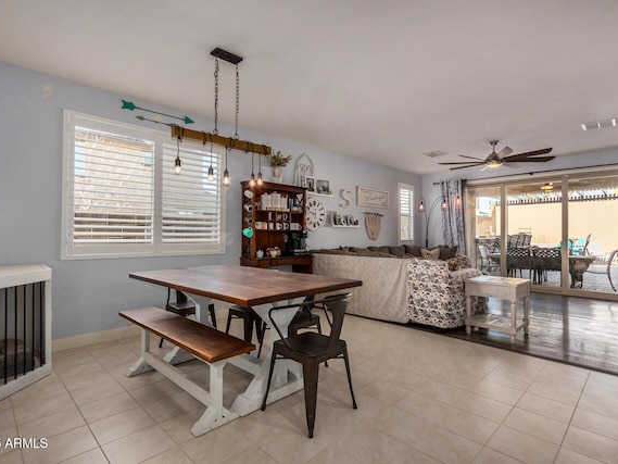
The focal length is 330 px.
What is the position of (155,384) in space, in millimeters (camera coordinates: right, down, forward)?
(-1232, 1227, 2677)

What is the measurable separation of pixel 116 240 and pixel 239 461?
9.74 ft

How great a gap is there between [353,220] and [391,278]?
235cm

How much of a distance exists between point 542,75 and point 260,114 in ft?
10.5

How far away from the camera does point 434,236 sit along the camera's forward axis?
26.9 ft

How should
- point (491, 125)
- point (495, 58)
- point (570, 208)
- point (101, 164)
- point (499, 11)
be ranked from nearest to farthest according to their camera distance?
point (499, 11) < point (495, 58) < point (101, 164) < point (491, 125) < point (570, 208)

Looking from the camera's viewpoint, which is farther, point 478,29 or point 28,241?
point 28,241

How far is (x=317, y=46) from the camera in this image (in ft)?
8.99

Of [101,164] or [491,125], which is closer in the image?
[101,164]

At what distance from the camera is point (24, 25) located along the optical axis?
2.57m

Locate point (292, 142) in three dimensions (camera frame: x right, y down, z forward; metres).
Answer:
(-0.27, -1.53, 5.62)

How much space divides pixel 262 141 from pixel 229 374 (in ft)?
11.6

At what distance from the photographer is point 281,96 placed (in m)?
3.77

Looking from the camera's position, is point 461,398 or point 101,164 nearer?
point 461,398

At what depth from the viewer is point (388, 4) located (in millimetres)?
2225

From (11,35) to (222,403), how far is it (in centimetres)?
330

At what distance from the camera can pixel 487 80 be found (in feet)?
10.7

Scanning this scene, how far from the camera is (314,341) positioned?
2.27 metres

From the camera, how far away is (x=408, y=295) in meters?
4.21

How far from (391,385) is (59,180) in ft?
12.3

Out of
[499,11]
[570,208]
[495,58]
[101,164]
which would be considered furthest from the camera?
[570,208]

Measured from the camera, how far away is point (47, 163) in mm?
3367

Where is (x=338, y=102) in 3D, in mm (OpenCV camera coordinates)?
(360, -1560, 3936)
